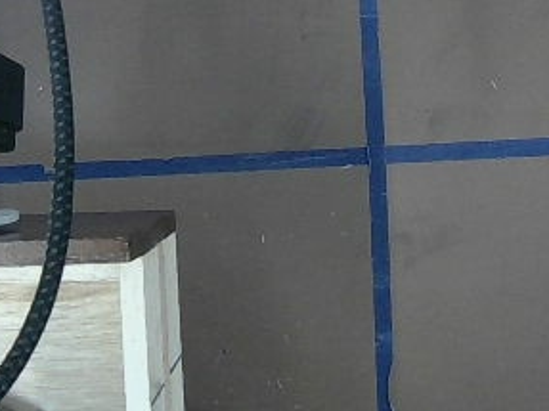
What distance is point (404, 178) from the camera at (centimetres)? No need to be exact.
49
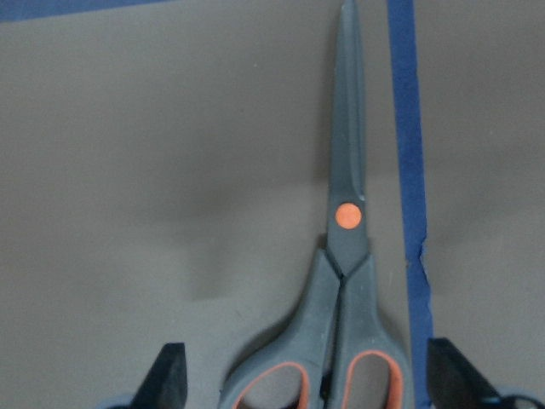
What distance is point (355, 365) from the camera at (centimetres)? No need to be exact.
17
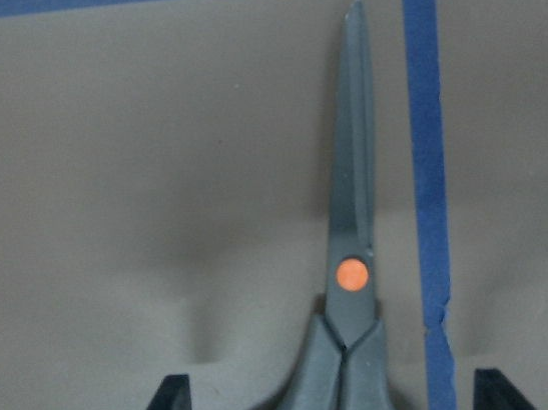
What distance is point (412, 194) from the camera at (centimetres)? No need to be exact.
15
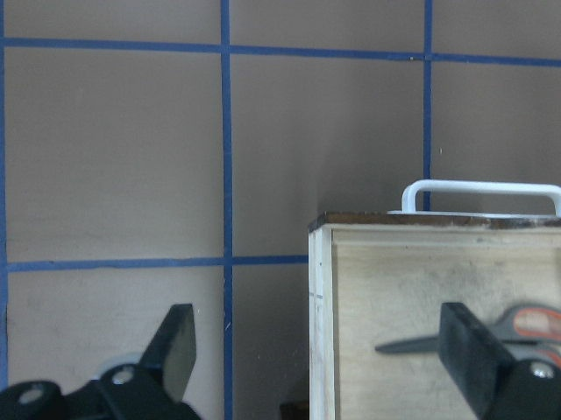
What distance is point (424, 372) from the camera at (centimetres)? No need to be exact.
38
